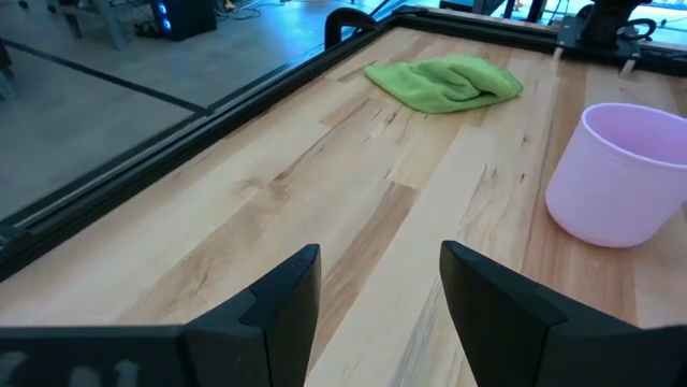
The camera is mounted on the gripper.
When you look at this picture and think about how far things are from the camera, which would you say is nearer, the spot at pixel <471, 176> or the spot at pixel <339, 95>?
The spot at pixel <471, 176>
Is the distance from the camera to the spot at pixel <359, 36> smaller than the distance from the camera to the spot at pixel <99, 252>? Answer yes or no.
No
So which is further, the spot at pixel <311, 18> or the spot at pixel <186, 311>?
The spot at pixel <311, 18>
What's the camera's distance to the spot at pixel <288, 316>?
~69 millimeters
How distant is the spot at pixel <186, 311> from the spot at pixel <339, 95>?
~341 millimeters
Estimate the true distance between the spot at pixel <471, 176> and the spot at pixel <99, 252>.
~336 millimeters
